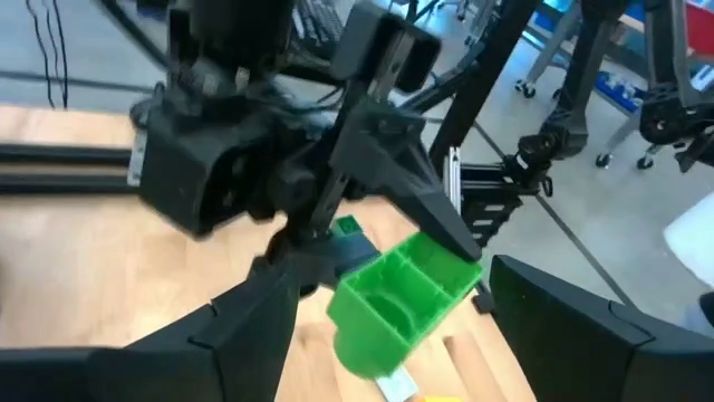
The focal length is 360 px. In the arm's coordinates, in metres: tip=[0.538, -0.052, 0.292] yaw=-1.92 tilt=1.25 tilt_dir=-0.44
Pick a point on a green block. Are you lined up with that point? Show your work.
Green block: at (403, 293)
Going straight down, the gripper lands at: (374, 306)
Offset right in the picture ≈ 0.014 m
Offset up in the picture ≈ 0.014 m
Picture right, in the arm's axes = (cos(yaw), sin(yaw)) = (cos(-1.92), sin(-1.92)) = (-0.342, -0.940)
Picture up, in the arm's axes = (-sin(yaw), cos(yaw)) = (0.940, -0.342)
Move = offset right · picture right + offset up · picture up = 0.014 · (-0.342, -0.940) + 0.014 · (0.940, -0.342) = (0.008, -0.018) m
Target = tip + move = (0.538, -0.052) + (0.008, -0.018) = (0.546, -0.070) m
Length of the move = √(0.008² + (-0.018)²) = 0.01970 m
Lined up (within 0.02 m)? 0.01970 < 0.02, so yes
